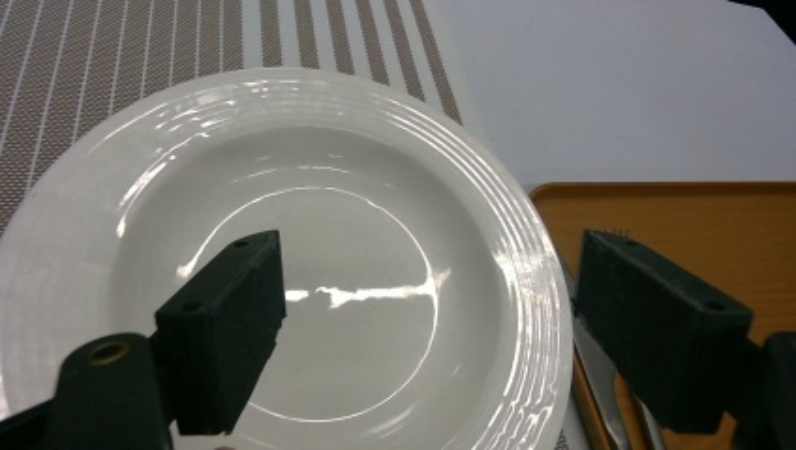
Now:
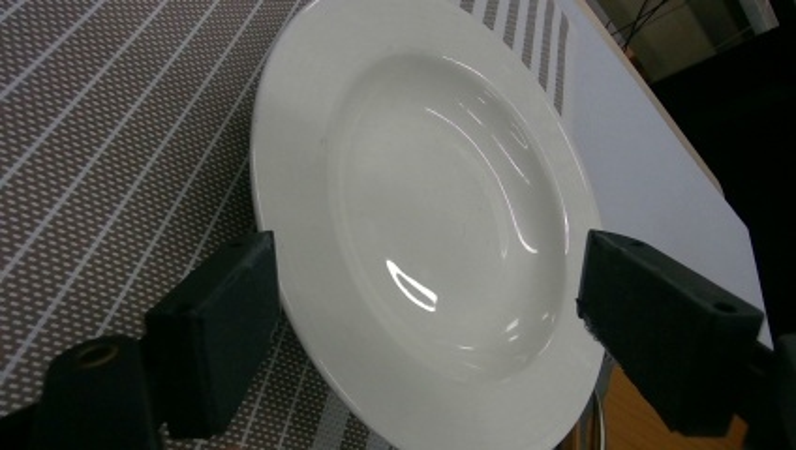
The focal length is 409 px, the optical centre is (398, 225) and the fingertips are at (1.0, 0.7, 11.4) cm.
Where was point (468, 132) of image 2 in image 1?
[341, 185]
